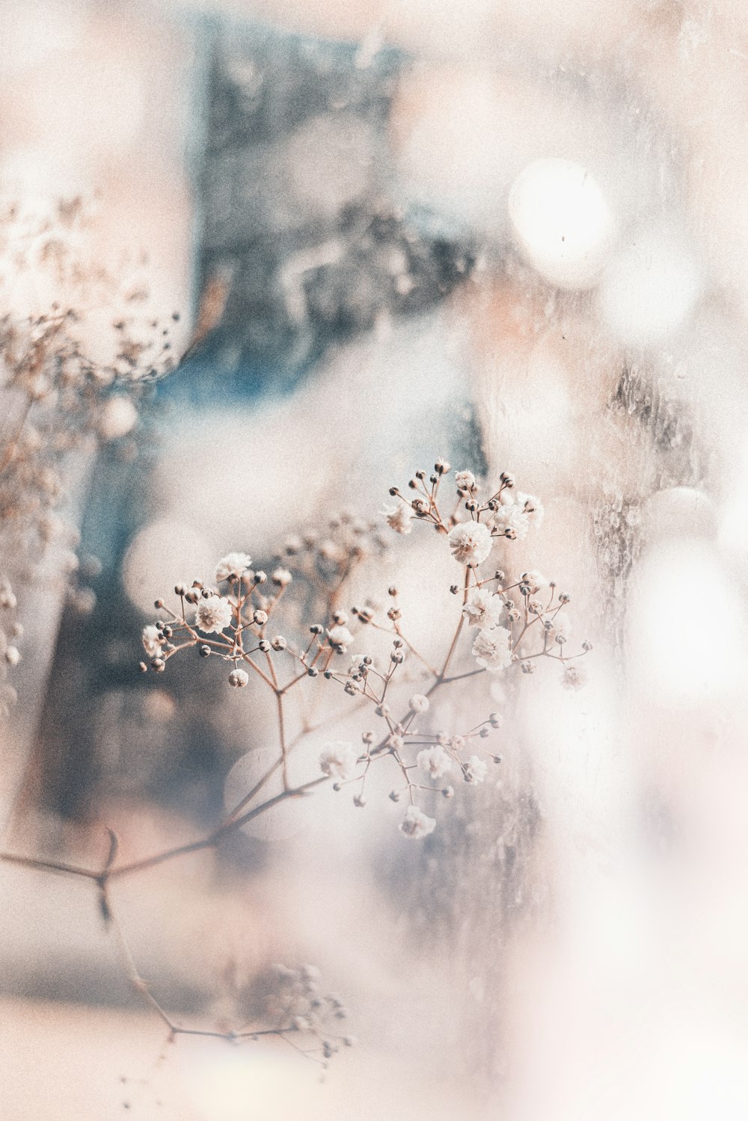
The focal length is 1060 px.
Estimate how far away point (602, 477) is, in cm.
18.4
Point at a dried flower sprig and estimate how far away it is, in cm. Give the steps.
Position in the image: (289, 661)
Opposite edges: (141, 668), (565, 614)
Size in the image = √((565 - 141)² + (668 - 614)²) = 427 px
Physical size ≈ 6.5 cm
Depth = focal length × physical size / size in the image = 1060 × 6.5 / 427 = 16.1 cm
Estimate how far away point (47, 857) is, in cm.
14.9
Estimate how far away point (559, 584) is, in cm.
17.6
